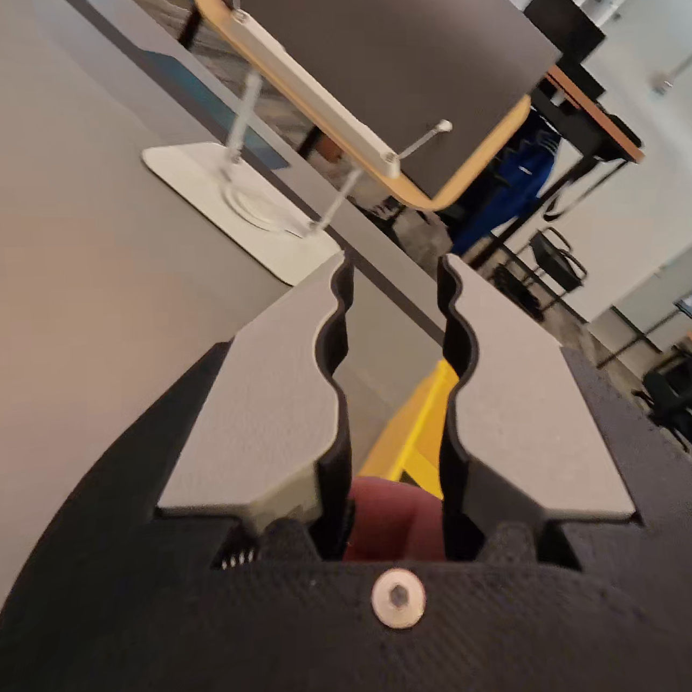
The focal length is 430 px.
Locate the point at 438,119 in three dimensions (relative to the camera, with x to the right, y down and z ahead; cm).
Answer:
(10.5, -25.1, 44.3)

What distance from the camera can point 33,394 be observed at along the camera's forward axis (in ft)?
0.91

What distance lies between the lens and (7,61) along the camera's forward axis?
0.44 meters

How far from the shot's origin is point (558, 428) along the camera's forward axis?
2.88 inches

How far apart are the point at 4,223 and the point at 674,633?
415 millimetres

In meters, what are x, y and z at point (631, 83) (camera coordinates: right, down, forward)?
(2.646, -2.428, 3.465)

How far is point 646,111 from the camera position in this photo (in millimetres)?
3526

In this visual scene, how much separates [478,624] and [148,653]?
0.04 m

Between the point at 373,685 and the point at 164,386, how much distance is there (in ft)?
1.02

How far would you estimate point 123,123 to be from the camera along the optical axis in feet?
1.63

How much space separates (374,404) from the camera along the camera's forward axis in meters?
0.45

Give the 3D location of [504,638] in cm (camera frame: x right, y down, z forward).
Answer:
(1.8, 3.1, 4.8)

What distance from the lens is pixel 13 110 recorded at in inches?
16.02

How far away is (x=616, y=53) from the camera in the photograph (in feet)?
11.17

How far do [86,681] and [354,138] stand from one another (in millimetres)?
437

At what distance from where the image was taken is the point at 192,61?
28.81 inches

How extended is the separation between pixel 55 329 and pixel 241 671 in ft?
1.04
